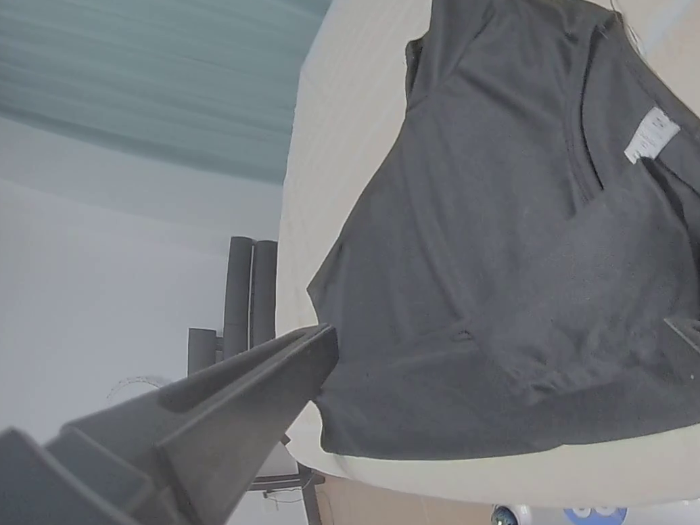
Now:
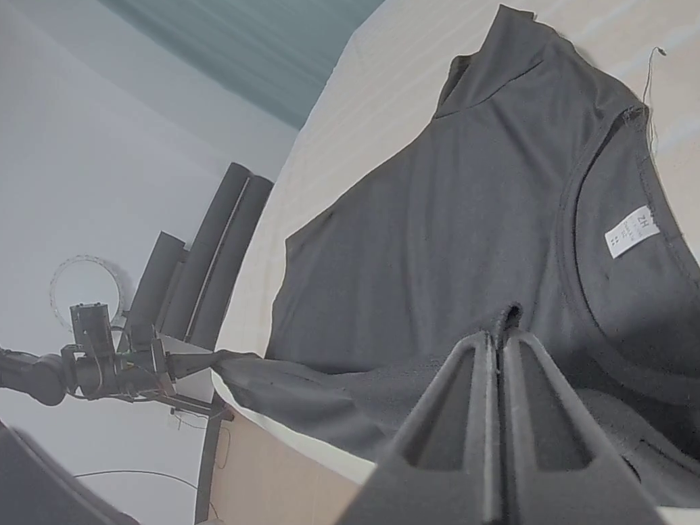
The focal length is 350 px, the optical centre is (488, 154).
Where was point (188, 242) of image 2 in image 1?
[218, 329]
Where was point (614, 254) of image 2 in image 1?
[641, 169]
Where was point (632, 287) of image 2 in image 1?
[672, 196]
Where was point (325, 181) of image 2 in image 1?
[324, 217]
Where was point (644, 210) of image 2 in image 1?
[656, 112]
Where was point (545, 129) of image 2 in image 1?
[522, 75]
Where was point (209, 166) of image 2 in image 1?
[210, 248]
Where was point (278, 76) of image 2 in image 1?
[245, 137]
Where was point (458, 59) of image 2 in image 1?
[410, 46]
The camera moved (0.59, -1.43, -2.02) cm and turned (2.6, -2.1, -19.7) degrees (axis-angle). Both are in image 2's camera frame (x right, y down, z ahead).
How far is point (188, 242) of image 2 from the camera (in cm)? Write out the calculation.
In image 1: (218, 329)
Lens distortion: too large to triangulate
Estimated depth ≈ 173.2 cm
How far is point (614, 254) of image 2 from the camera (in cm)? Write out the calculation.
In image 1: (641, 169)
Lens distortion: too large to triangulate
Estimated depth ≈ 19.4 cm
